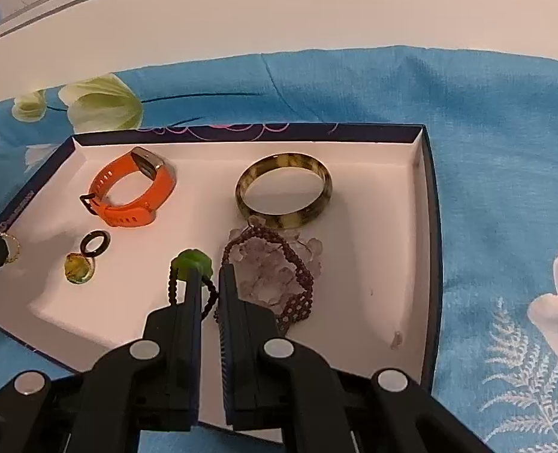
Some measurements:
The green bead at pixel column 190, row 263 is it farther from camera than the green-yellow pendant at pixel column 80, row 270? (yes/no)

no

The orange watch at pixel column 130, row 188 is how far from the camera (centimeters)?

I'd estimate 26.7 cm.

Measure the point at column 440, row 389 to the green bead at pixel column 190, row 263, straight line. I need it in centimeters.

They're about 12.2 cm apart.

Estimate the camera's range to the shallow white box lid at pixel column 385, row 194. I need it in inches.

I'd estimate 8.7 in.

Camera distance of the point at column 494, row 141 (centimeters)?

Approximately 23.7 cm.

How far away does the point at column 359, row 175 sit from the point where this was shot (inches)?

Depth: 9.2 in.

